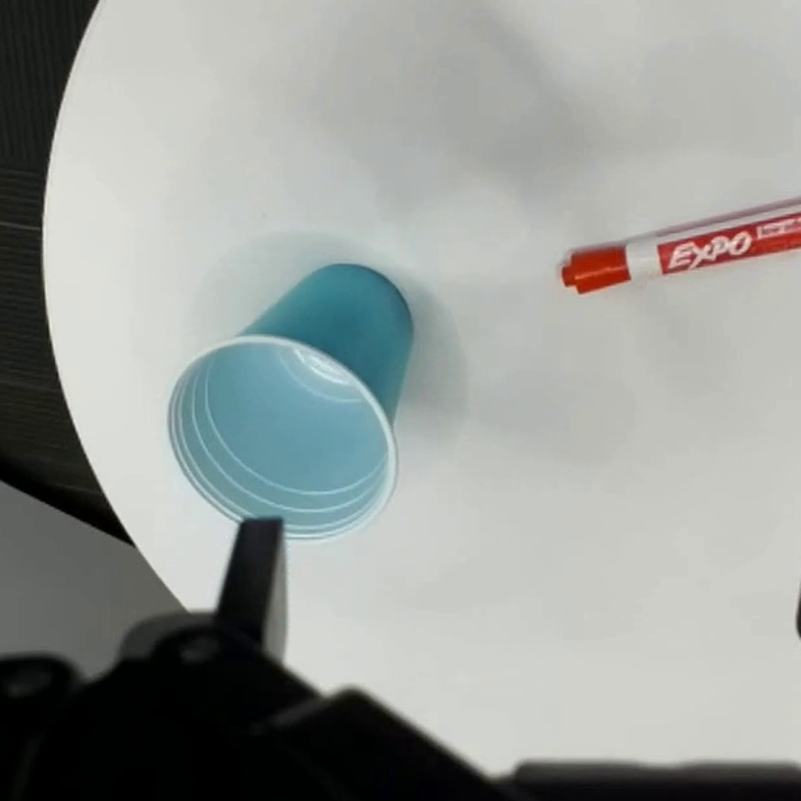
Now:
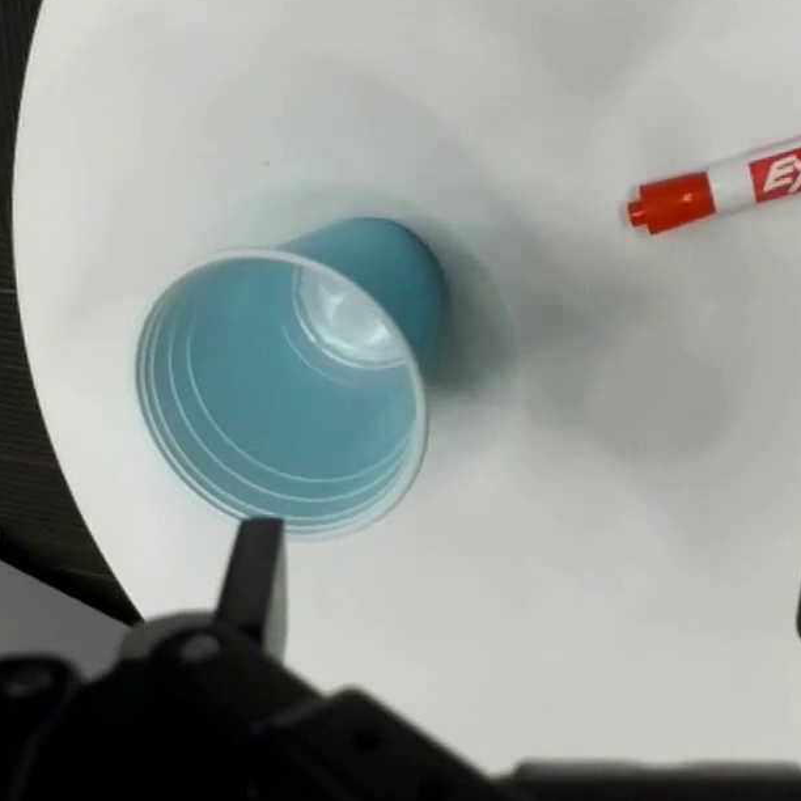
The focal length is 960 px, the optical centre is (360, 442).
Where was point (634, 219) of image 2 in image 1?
[566, 280]
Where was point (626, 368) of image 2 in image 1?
[558, 391]
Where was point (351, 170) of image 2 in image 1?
[335, 226]
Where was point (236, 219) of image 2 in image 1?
[237, 259]
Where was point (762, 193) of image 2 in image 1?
[667, 268]
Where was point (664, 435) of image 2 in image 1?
[588, 443]
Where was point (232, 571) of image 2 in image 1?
on the gripper
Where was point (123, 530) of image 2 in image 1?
[137, 502]
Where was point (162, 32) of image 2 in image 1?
[176, 106]
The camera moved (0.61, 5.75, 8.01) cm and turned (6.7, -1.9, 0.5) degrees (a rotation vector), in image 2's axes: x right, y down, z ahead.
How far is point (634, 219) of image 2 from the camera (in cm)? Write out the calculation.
In image 1: (566, 280)
Lens distortion: small
Corrected for the turn = (566, 280) rotated by (-6.7, 1.9, -0.5) degrees = (596, 391)
Disparity in y = 391 − 219 = 172 px
Pixels from centre = 391 − 442 = -51 px
Depth = (focal length × move down − pixels from centre × move ahead) / disparity = (960 × 5.75 − (-51) × 8.01) / 172 = (5520 − (-408.51)) / 172 = 5928.51 / 172 = 34.5 cm
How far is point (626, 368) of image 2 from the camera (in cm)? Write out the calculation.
In image 1: (558, 391)
Lens distortion: small
Corrected for the turn = (558, 391) rotated by (-6.7, 1.9, -0.5) degrees = (592, 502)
Disparity in y = 502 − 368 = 134 px
Pixels from centre = 502 − 442 = 60 px
Depth = (focal length × move down − pixels from centre × move ahead) / disparity = (960 × 5.75 − 60 × 8.01) / 134 = (5520 − 480.6) / 134 = 5039.4 / 134 = 37.6 cm
